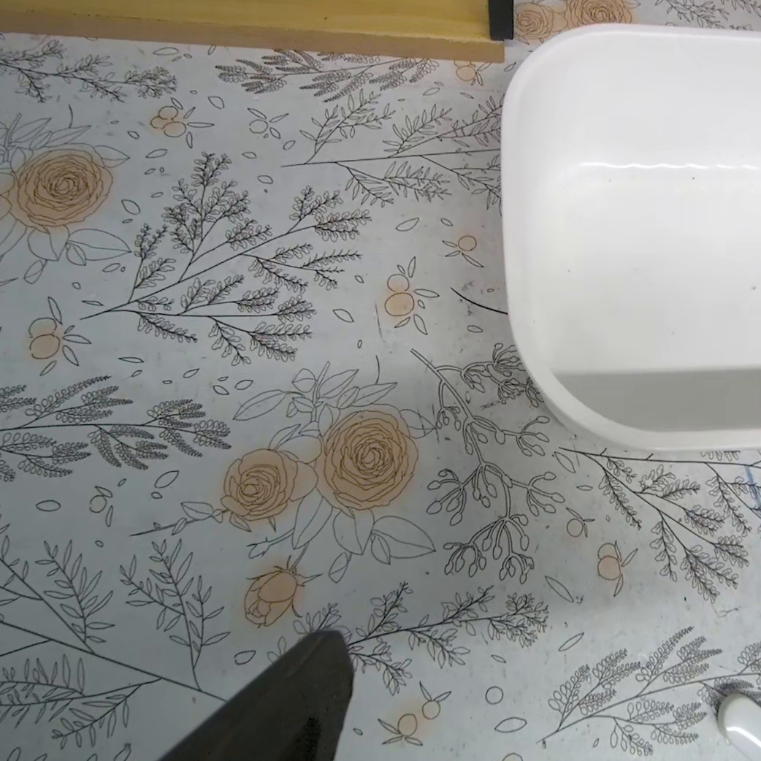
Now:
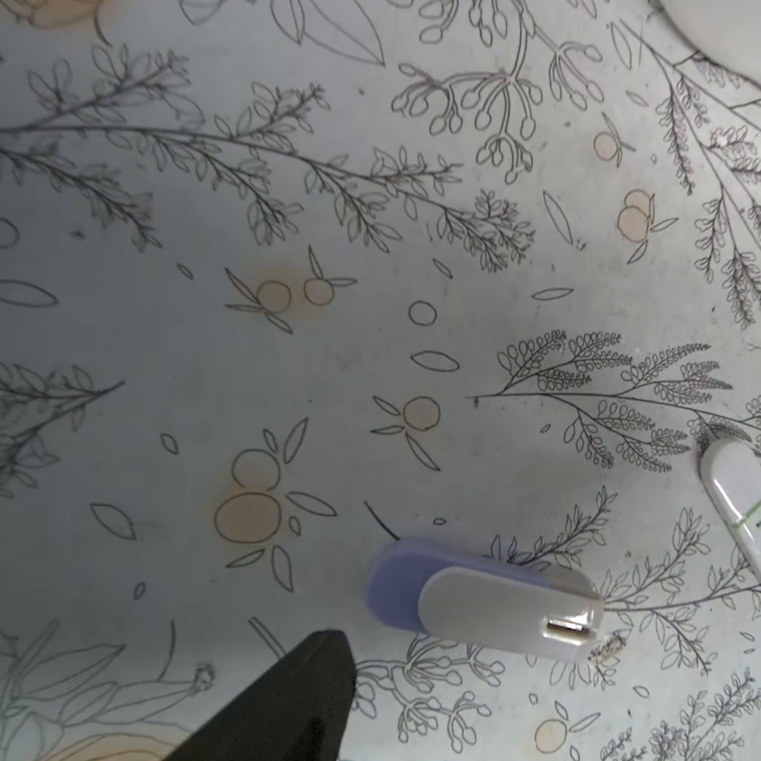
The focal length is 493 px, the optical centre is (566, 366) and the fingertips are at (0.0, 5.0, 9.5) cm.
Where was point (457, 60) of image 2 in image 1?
[473, 524]
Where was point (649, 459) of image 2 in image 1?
[679, 735]
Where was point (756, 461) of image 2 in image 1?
out of view
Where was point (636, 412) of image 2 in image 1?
[656, 701]
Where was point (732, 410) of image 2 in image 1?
[728, 667]
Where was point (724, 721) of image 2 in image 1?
out of view
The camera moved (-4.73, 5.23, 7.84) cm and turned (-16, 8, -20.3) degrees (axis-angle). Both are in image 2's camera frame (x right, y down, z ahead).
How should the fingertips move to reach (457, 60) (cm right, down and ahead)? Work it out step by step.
In image 1: (473, 524)
Lens distortion: small, but non-square pixels can throw off triangulation
Depth ≈ 11.8 cm
Right of the camera ≈ -2.6 cm
Down from the camera ≈ -6.9 cm
Offset = (right, down, depth) − fingertips = (-2.6, -6.9, 11.8) − (0.0, 5.0, 9.5) = (-2.6, -11.9, 2.3) cm
Between the fingers? no
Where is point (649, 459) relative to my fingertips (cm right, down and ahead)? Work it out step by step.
In image 1: (679, 735)
Lens distortion: small
Without the rotation = (679, 735) rotated by (16, -8, 20.3) degrees = (506, 556)
Disparity in x = 506 − 649 = -143 px
Pixels from centre = 506 − 566 = -60 px
Depth = (focal length × move right − pixels from centre × move ahead) / disparity = (493 × (-4.73) − (-60) × 7.84) / (-143) = (-2331.89 − (-470.4)) / (-143) = -1861.49 / (-143) = 13.0 cm
Right of the camera ≈ 2.2 cm
Down from the camera ≈ 2.3 cm
Offset = (right, down, depth) − fingertips = (2.2, 2.3, 13.0) − (0.0, 5.0, 9.5) = (2.2, -2.7, 3.5) cm
Between the fingers? no
